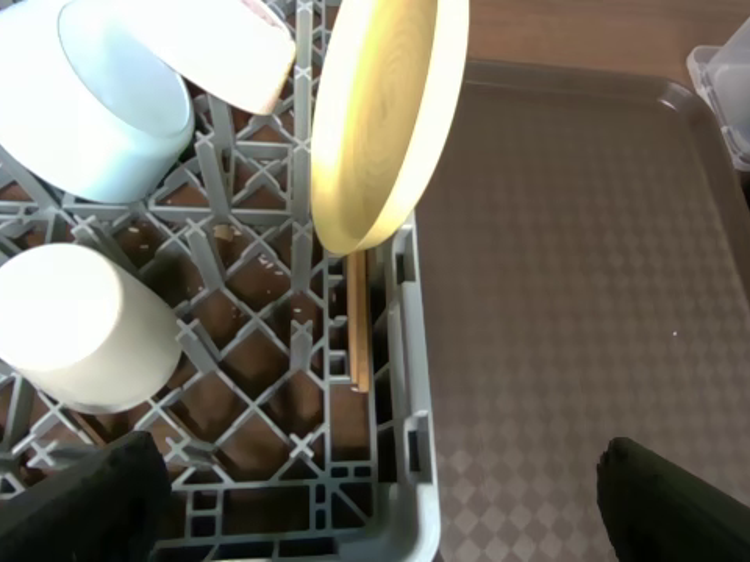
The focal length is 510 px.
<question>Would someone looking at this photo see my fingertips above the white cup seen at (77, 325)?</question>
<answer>No.</answer>
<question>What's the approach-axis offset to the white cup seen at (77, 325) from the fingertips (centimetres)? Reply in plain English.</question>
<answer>The forward offset of the white cup seen at (77, 325) from the gripper's fingertips along the gripper's axis is 11.5 centimetres.</answer>
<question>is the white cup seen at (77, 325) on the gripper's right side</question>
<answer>no</answer>
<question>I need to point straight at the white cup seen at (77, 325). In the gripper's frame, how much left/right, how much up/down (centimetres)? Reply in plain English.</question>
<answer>To line the gripper up with the white cup seen at (77, 325) in its own frame, it should move 13.0 centimetres left and 4.0 centimetres down.</answer>
